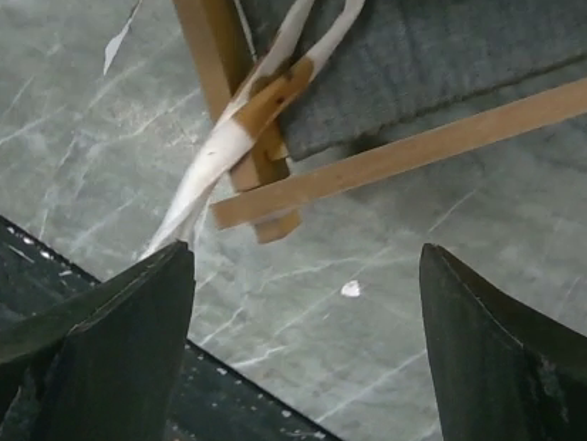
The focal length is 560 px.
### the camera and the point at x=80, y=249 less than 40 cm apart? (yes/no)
Yes

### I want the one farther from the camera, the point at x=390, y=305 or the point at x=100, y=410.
point at x=390, y=305

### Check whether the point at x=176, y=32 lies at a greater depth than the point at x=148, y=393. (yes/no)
Yes

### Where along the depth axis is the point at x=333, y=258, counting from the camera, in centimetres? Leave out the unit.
28.7

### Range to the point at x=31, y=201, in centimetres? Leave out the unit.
31.9

